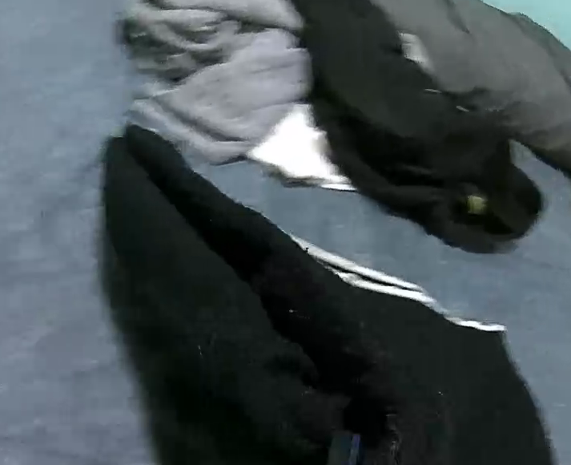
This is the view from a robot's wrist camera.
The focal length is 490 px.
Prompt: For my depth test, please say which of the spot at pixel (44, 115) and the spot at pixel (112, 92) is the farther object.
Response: the spot at pixel (112, 92)

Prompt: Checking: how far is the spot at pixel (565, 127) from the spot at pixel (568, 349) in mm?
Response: around 595 mm

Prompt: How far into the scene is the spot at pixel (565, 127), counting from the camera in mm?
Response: around 913 mm

